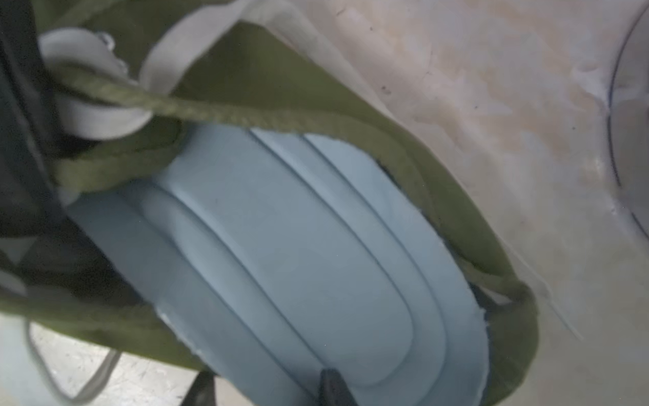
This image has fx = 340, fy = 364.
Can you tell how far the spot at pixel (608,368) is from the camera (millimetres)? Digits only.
181
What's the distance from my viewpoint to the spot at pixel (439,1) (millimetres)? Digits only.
158
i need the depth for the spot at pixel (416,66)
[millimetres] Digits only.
157
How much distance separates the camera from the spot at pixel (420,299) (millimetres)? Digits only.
119
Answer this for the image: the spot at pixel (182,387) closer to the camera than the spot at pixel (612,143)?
Yep
